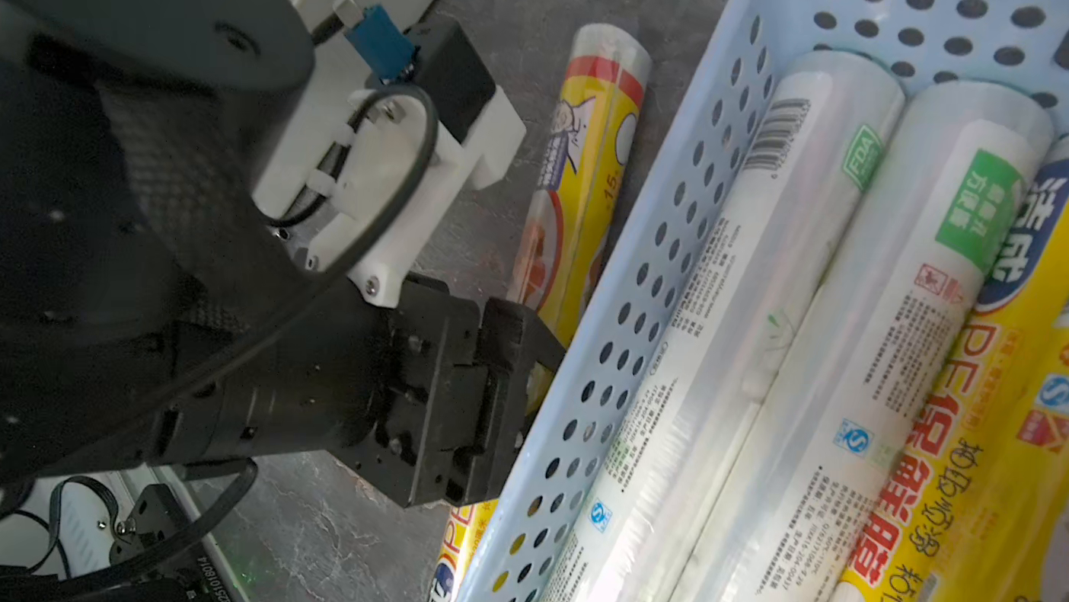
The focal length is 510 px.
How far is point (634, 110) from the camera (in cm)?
24.7
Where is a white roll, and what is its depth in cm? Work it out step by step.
Location: (833, 113)
Edges: (628, 415), (728, 462)
Span in the image = √((728 - 628)² + (462 - 415)²) = 110 px
Real span ≈ 4.2 cm
Depth = focal length × real span / span in the image = 510 × 4.2 / 110 = 19.5 cm
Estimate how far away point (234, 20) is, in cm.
9.1
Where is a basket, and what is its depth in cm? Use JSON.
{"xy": [975, 1], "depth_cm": 15.5}
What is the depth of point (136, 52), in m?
0.07
